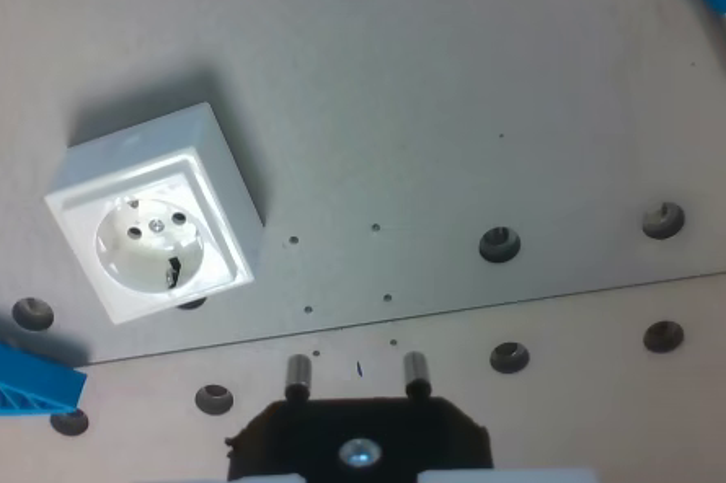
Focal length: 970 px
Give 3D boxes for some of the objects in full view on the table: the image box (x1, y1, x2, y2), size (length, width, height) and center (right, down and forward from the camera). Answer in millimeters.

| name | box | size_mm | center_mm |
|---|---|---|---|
| white power socket | [46, 104, 263, 323] | [63, 62, 52] | [-80, -15, 390] |

